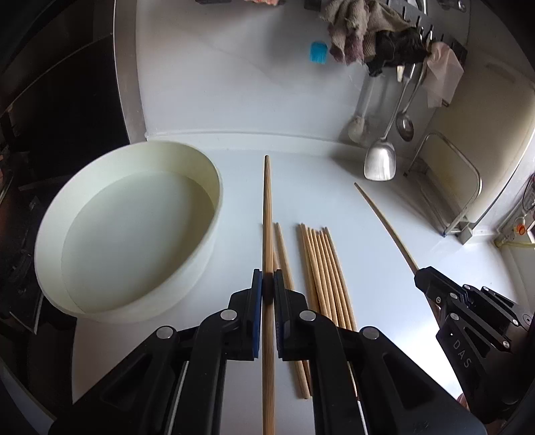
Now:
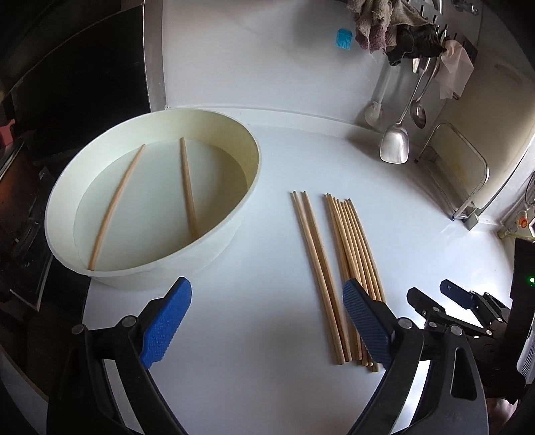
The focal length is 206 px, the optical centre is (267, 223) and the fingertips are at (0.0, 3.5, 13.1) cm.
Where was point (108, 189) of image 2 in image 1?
[90, 225]
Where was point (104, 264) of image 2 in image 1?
[89, 304]
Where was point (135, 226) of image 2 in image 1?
[115, 263]
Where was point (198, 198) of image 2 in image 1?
[169, 233]
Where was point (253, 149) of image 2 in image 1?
[217, 183]
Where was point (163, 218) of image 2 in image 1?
[138, 255]
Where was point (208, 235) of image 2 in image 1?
[176, 275]
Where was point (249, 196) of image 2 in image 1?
[211, 234]
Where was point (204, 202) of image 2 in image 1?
[176, 237]
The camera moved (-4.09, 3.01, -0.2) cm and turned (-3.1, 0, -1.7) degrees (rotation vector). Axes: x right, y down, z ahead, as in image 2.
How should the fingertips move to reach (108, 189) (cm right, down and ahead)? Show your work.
Same point in image 1: (90, 225)
Lens distortion: too large to triangulate
Depth by eye ≈ 23.0 cm
Right of the camera ≈ -23.1 cm
Down from the camera ≈ -5.0 cm
From the fingertips = (right, down, depth) - fingertips = (-23.1, -5.0, 23.0) - (0.0, 3.5, 13.1) = (-23.1, -8.5, 9.9) cm
Would the fingertips close on that exact spot? no
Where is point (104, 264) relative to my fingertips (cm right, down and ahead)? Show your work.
Same point in image 1: (89, 304)
Lens distortion: too large to triangulate
Depth by eye ≈ 16.8 cm
Right of the camera ≈ -17.7 cm
Down from the camera ≈ 4.4 cm
From the fingertips = (right, down, depth) - fingertips = (-17.7, 4.4, 16.8) - (0.0, 3.5, 13.1) = (-17.7, 0.9, 3.7) cm
Would the fingertips close on that exact spot? no
